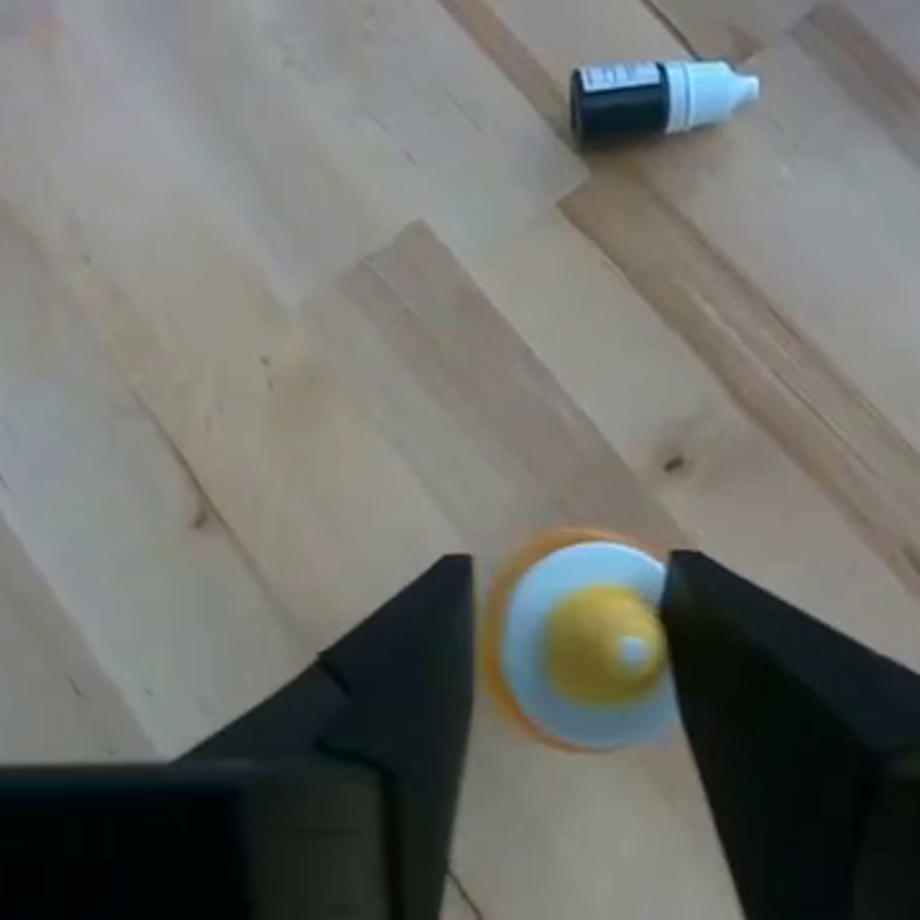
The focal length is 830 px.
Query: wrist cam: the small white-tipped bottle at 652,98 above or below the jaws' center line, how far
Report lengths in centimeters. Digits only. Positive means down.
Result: -6.7
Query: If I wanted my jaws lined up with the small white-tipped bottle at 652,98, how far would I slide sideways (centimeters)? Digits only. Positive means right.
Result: 2.5
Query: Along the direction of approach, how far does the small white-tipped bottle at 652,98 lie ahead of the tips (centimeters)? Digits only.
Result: 13.1
